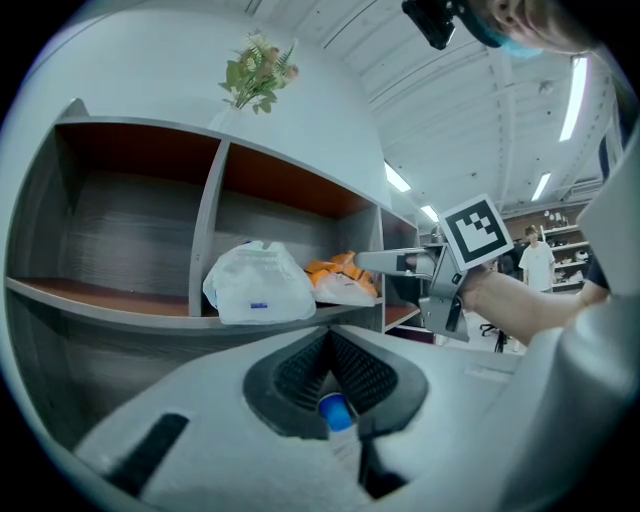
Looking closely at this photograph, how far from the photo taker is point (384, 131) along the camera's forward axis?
153.7 cm

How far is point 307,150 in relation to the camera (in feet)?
1.26

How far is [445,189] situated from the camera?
2505 millimetres

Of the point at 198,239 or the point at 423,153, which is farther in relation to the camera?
the point at 423,153

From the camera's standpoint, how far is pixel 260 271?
5.26 inches

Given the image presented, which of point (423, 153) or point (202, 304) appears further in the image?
point (423, 153)

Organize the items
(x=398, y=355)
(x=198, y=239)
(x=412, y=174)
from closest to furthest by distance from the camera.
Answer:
(x=398, y=355) < (x=198, y=239) < (x=412, y=174)

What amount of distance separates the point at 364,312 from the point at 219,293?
290 millimetres

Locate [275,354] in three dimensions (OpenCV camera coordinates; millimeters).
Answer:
(-22, 49, 66)

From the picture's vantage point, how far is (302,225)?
353 millimetres

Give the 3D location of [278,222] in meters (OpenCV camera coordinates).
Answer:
(-0.089, -0.073, 0.317)

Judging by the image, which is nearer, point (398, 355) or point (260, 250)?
point (398, 355)

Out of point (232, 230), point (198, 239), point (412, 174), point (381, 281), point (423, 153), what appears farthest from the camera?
point (412, 174)

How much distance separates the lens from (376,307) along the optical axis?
0.30 metres

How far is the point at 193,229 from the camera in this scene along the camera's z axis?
0.722 ft

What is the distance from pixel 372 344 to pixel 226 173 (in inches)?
11.37

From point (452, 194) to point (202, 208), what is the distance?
13.783 feet

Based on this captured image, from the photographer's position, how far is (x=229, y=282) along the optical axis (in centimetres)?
12.0

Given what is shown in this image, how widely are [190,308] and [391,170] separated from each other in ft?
7.43

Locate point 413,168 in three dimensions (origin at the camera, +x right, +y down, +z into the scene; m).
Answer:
(1.597, -1.512, 2.139)

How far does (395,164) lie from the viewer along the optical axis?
2.13m

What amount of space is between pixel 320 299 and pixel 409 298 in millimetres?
139

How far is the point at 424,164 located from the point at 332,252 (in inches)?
109.62
